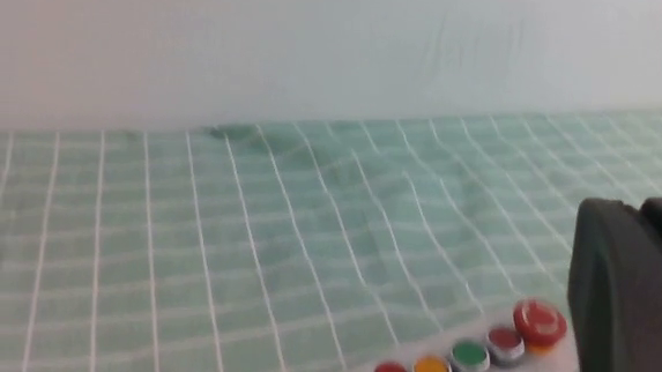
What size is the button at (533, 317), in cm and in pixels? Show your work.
Real span ~ 3.8 cm
Opposite edges: (518, 302), (556, 341)
Apparent span = sqrt((556 - 518)**2 + (341 - 302)**2) = 54 px
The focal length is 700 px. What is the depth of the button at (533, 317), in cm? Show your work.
Depth = focal length * real span / apparent span = 700 * 3.8 / 54 = 49.3 cm
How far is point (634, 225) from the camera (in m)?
0.104
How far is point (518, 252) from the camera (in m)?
0.715
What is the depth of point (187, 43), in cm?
81.3
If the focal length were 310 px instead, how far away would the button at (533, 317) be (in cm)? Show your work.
Depth = focal length * real span / apparent span = 310 * 3.8 / 54 = 21.8 cm
